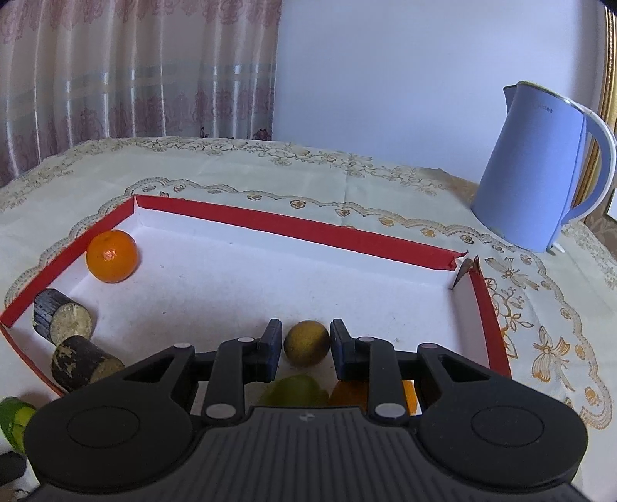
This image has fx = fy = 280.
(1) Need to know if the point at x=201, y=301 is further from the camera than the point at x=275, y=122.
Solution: No.
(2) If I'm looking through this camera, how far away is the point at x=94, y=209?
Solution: 28.1 centimetres.
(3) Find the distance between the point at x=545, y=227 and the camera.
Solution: 30.2 centimetres.
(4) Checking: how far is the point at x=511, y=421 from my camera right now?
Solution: 4.3 centimetres.
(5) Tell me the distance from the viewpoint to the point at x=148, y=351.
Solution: 15.2 centimetres.
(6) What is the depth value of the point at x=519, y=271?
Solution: 27.1 centimetres.
